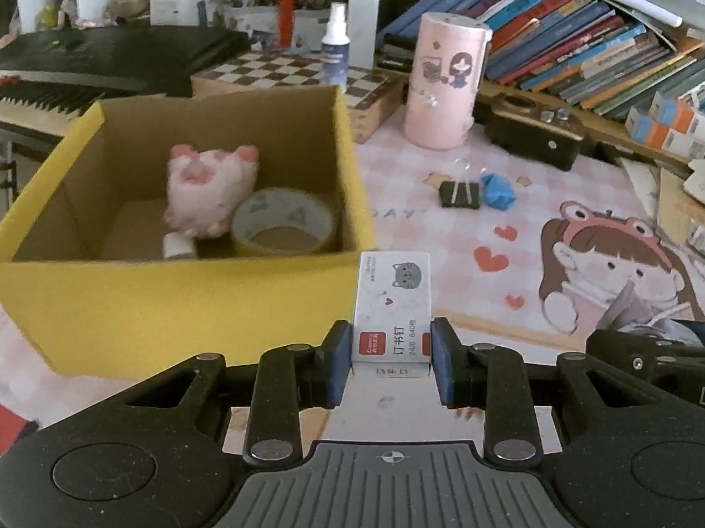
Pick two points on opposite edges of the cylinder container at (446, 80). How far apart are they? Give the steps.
Actual span ≈ 8.4 cm
Edge pixels: (410, 75), (478, 89)
Span in pixels = √((478 − 410)² + (89 − 75)²) = 69 px
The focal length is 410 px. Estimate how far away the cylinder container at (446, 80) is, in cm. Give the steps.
Depth = focal length × actual span ÷ span in pixels = 410 × 8.4 ÷ 69 = 49.9 cm
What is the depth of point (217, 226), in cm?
29.4
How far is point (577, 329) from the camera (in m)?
0.320
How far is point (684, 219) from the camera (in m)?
0.466
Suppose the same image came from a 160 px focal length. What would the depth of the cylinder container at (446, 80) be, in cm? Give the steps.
Depth = focal length × actual span ÷ span in pixels = 160 × 8.4 ÷ 69 = 19.5 cm
